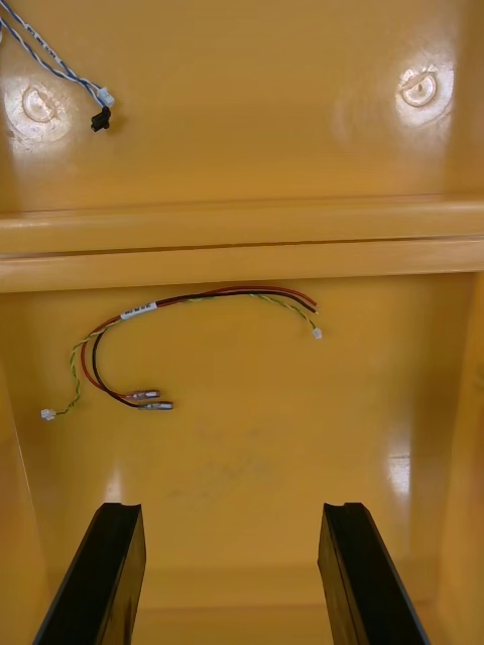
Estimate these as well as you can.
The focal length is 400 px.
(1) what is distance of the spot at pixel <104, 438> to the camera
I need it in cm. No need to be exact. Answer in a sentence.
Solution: The spot at pixel <104, 438> has a depth from the camera of 27cm.
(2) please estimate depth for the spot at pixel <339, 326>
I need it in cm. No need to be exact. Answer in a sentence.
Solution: From the lens, the spot at pixel <339, 326> is about 25cm away.
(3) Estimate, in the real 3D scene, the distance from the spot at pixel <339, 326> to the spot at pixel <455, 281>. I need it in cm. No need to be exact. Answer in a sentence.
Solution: A straight line from the spot at pixel <339, 326> to the spot at pixel <455, 281> would be 8cm long.
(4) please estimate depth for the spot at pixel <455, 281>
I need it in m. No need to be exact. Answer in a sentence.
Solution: The distance from the camera to the spot at pixel <455, 281> is 0.24m.
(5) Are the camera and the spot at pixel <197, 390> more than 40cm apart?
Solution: Nope.
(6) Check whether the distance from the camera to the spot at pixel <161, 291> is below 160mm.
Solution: Nope.
